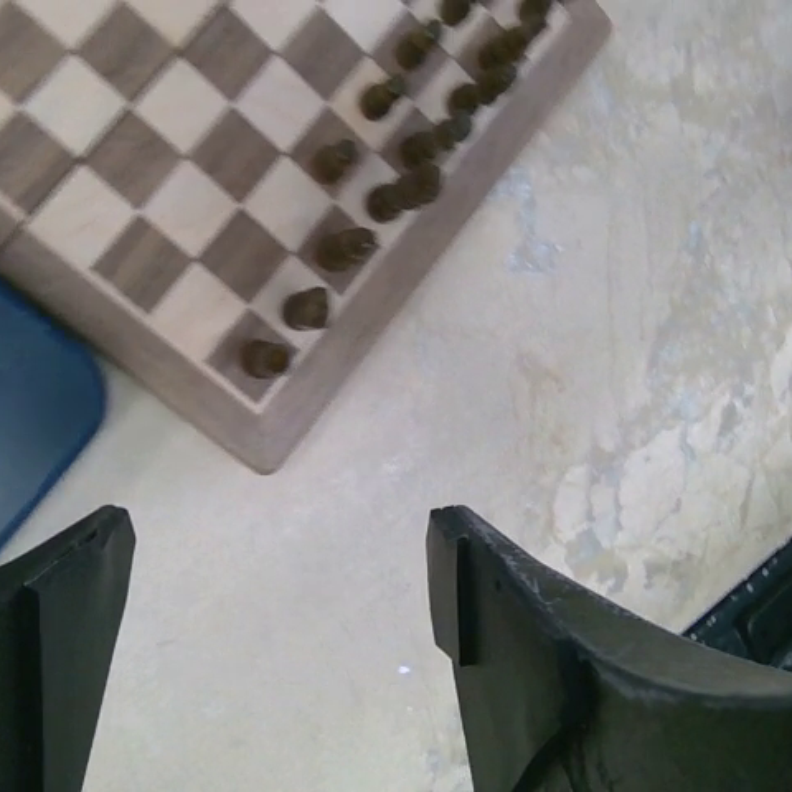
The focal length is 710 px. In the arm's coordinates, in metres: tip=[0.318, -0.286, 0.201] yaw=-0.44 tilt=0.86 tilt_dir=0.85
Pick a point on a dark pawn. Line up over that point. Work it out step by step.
Dark pawn: pixel (307, 304)
Going straight down, the gripper lands at: (181, 452)
Offset right in the picture ≈ 0.045 m
Offset up in the picture ≈ 0.063 m
Picture right, in the arm's axes = (cos(yaw), sin(yaw)) = (cos(-0.44), sin(-0.44)) = (0.905, -0.426)
Picture up, in the arm's axes = (-sin(yaw), cos(yaw)) = (0.426, 0.905)
Move = offset right * picture right + offset up * picture up = 0.045 * (0.905, -0.426) + 0.063 * (0.426, 0.905) = (0.068, 0.038) m
Goal = tip + move = (0.318, -0.286) + (0.068, 0.038) = (0.386, -0.248) m
Length of the move = sqrt(0.068^2 + 0.038^2) = 0.078 m
Lined up already (within 0.02 m)? 0.078 >= 0.02, so no
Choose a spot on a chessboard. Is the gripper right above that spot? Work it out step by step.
Chessboard: pixel (152, 147)
Going straight down, the gripper lands at: (181, 452)
Offset right in the picture ≈ -0.017 m
Offset up in the picture ≈ 0.127 m
Picture right, in the arm's axes = (cos(yaw), sin(yaw)) = (cos(-0.44), sin(-0.44)) = (0.905, -0.426)
Picture up, in the arm's axes = (-sin(yaw), cos(yaw)) = (0.426, 0.905)
Move = offset right * picture right + offset up * picture up = -0.017 * (0.905, -0.426) + 0.127 * (0.426, 0.905) = (0.039, 0.122) m
Goal = tip + move = (0.318, -0.286) + (0.039, 0.122) = (0.357, -0.164) m
Length of the move = sqrt(0.039^2 + 0.122^2) = 0.128 m
Lined up (within 0.02 m)? 0.128 >= 0.02, so no
